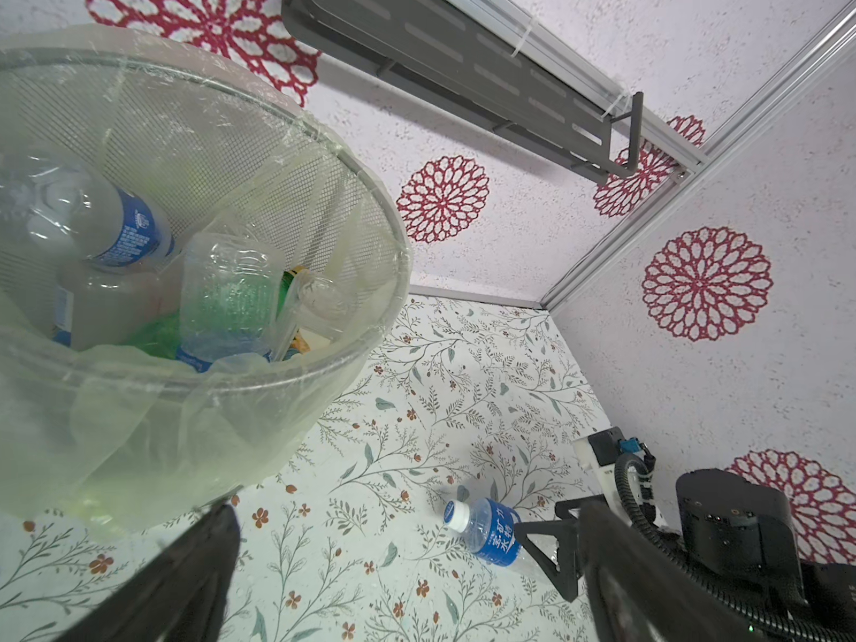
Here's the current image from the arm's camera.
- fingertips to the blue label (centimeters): 38.8
